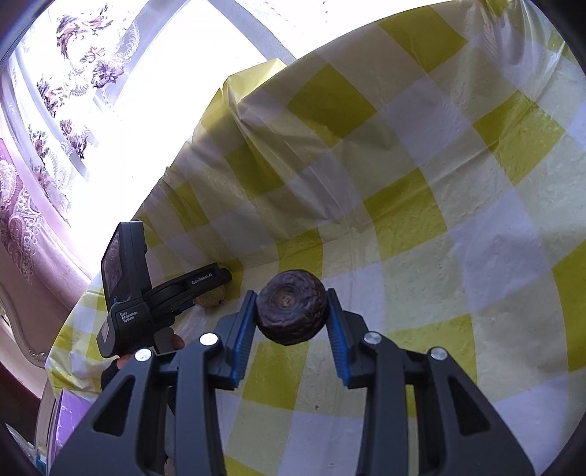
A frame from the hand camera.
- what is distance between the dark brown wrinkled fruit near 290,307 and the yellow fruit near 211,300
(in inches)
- 8.3 inches
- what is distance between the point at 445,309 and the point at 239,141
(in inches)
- 8.6 inches
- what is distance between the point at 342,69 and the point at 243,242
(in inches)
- 8.2 inches
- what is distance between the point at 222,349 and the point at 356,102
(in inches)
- 7.3 inches
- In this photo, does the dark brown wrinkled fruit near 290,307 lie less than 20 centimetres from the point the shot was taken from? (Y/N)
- Y
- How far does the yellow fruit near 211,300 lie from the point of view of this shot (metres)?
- 0.278 metres
